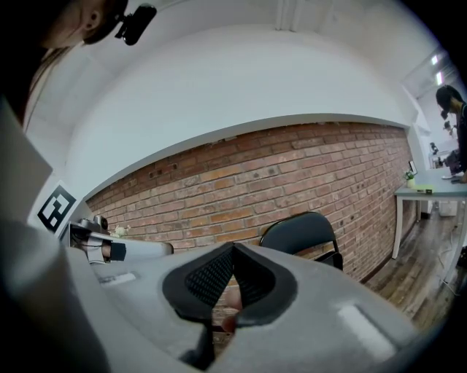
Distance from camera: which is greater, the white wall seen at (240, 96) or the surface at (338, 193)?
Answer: I think the surface at (338, 193).
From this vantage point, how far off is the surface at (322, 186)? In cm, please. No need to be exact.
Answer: 54cm from the camera.
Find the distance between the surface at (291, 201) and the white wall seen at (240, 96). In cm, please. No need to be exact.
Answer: 61cm or so.
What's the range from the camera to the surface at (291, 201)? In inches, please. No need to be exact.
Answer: The surface at (291, 201) sits about 22in away.
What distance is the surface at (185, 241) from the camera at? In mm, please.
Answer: Close to 584mm.
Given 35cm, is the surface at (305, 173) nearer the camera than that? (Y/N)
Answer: N.
